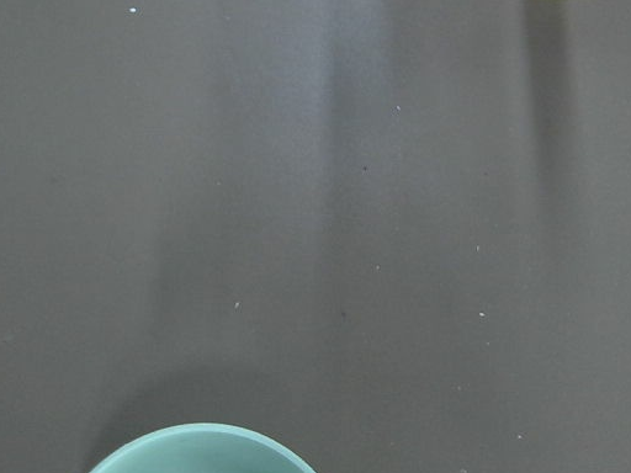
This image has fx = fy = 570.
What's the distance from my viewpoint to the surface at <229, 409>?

30.2 centimeters.

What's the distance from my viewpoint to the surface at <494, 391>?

30.3 centimeters.

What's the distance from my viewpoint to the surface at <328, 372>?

30.6 centimeters.

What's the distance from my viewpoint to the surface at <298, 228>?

32.7 centimeters.

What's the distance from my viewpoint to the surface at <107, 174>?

33.6 centimeters.

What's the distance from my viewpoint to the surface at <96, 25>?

36.2 centimeters.

